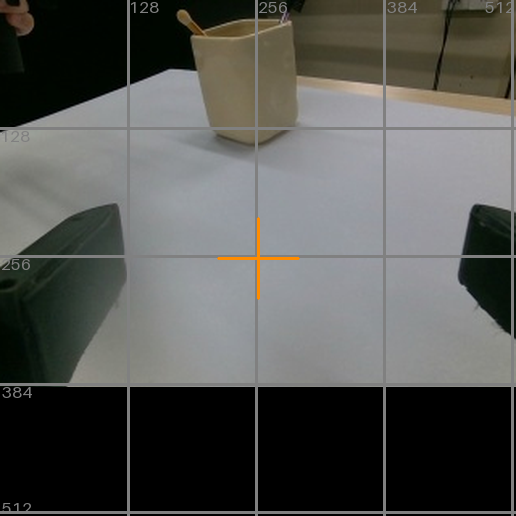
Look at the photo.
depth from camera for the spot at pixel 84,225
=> Approximately 7.8 cm.
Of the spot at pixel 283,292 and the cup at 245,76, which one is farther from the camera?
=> The cup at 245,76 lies farther out.
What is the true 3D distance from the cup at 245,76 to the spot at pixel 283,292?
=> Close to 20.4 cm.
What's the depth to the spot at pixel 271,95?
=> I'd say 34.7 cm.
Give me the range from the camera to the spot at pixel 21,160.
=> I'd estimate 42.2 cm.
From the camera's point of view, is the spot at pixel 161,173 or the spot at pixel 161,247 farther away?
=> I think the spot at pixel 161,173.
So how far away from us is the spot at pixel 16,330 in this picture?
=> Somewhere near 5.6 cm.
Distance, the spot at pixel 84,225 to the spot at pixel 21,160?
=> roughly 42.7 cm
